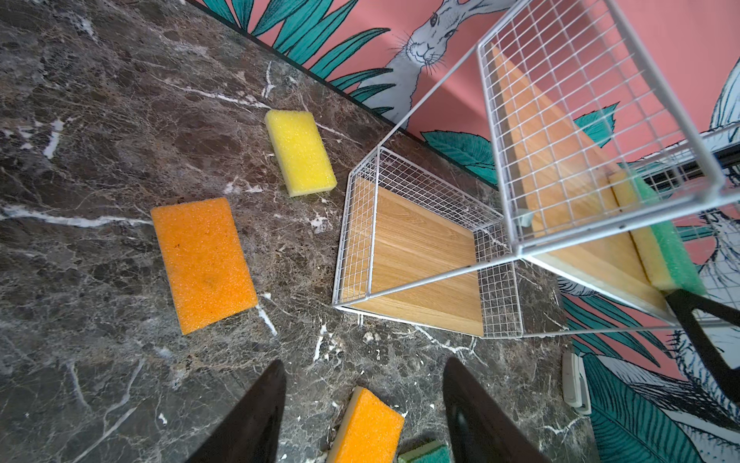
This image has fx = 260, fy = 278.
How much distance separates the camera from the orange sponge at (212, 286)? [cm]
Close to 25.5 centimeters.
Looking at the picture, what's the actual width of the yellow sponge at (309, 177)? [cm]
Probably around 6.9 centimeters.
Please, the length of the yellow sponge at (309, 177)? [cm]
Roughly 11.7 centimeters.
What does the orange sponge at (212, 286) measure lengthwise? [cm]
around 11.5 centimeters
